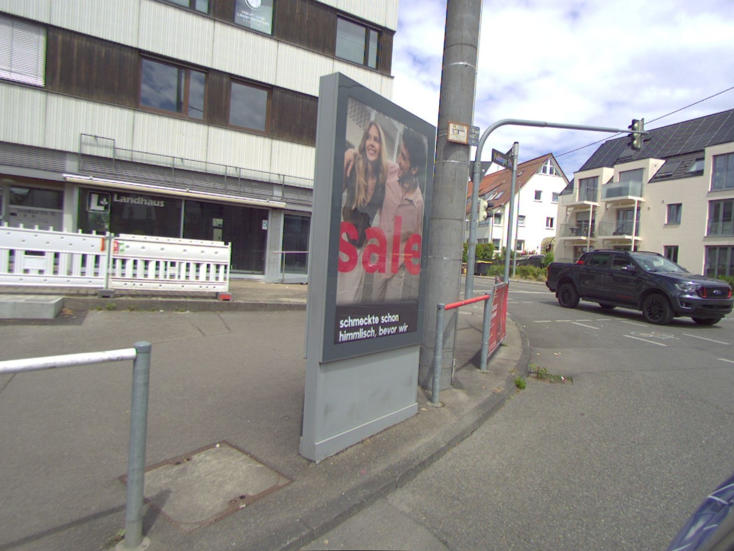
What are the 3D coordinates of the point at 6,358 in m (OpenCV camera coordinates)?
(-3.86, 0.86, 4.80)

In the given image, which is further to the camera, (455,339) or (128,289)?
(128,289)

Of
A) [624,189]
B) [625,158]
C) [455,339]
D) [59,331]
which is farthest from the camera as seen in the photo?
[625,158]

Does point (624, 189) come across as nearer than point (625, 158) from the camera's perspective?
Yes

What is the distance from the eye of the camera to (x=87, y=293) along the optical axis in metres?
8.12

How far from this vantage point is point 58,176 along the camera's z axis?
11.4m

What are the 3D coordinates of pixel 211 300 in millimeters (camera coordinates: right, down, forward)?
(-2969, 468, 8622)

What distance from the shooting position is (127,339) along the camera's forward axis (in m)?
5.95

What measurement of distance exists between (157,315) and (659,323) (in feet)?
37.1

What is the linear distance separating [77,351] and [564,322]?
9.79 meters

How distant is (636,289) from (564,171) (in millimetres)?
46421

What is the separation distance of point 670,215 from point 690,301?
24.9 metres

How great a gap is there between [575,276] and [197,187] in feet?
38.8

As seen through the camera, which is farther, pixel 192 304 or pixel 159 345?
pixel 192 304

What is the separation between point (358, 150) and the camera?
11.0ft

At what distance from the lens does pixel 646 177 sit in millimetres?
33325

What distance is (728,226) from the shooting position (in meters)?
28.6

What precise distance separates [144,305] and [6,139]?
681cm

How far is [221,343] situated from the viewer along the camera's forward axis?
6138 mm

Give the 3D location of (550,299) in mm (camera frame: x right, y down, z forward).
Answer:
(6541, 830, 16465)

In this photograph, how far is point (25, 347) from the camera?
528 cm

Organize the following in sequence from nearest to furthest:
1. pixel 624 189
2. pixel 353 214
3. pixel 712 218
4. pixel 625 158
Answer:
pixel 353 214
pixel 712 218
pixel 624 189
pixel 625 158

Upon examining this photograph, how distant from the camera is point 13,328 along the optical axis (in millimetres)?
6091
